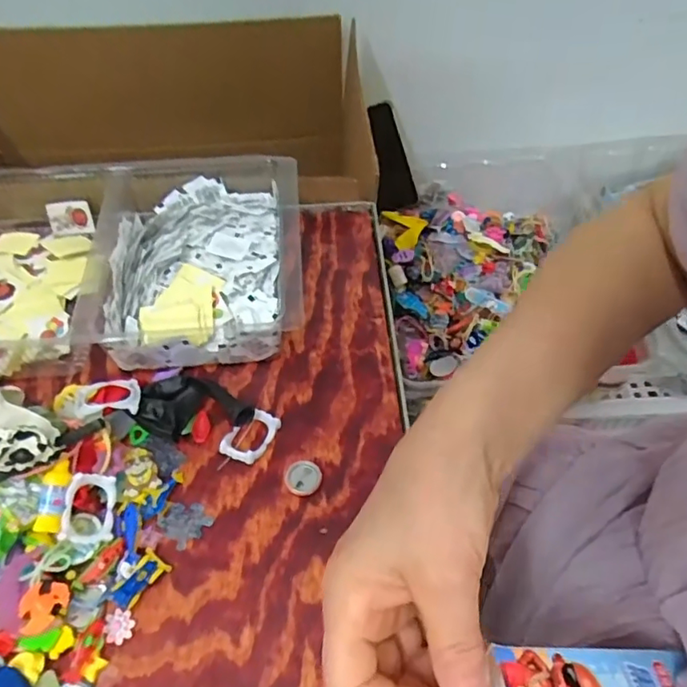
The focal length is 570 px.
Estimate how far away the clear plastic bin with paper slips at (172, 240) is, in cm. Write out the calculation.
Endpoints: (75, 302), (302, 301)
Physical size ≈ 19.2 cm
Size in pixels = √((302 - 75)² + (302 - 301)²) = 227 px
Distance from the camera = focal length · physical size / size in pixels = 570 · 19.2 / 227 = 48.2 cm
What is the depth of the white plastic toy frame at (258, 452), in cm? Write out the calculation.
Endpoints: (266, 411), (234, 460)
Physical size ≈ 4.2 cm
Size in pixels = √((266 - 234)² + (460 - 411)²) = 59 px
Distance from the camera = focal length · physical size / size in pixels = 570 · 4.2 / 59 = 40.6 cm
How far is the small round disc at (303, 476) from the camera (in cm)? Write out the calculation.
Endpoints: (284, 478), (322, 478)
Physical size ≈ 2.6 cm
Size in pixels = 322 - 284 = 38 px
Distance from the camera = focal length · physical size / size in pixels = 570 · 2.6 / 38 = 39.0 cm
